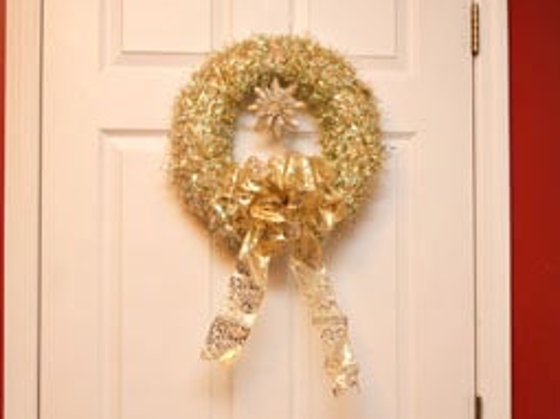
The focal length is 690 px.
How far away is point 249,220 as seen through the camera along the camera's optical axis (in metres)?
1.24

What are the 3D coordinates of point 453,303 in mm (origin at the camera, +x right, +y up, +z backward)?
(338, -183, -1320)

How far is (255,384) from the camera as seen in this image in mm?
1308

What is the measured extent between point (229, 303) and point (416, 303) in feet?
1.19

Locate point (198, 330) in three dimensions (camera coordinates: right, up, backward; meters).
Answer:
(-0.15, -0.23, -1.31)

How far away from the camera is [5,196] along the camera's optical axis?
4.30ft

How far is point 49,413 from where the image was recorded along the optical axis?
4.28 ft

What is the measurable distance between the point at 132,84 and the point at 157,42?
0.30 ft

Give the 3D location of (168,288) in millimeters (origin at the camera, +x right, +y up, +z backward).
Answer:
(-209, -150, -1317)

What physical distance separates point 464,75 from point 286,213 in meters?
0.45

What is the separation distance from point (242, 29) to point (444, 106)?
1.37ft

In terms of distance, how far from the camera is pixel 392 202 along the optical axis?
52.3 inches

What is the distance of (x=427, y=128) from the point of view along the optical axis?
133cm

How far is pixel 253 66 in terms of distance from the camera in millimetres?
1280

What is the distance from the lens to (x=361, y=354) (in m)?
1.32

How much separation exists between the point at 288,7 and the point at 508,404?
872mm

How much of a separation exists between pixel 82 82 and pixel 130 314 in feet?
1.47

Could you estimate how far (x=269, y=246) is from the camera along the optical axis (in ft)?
4.09
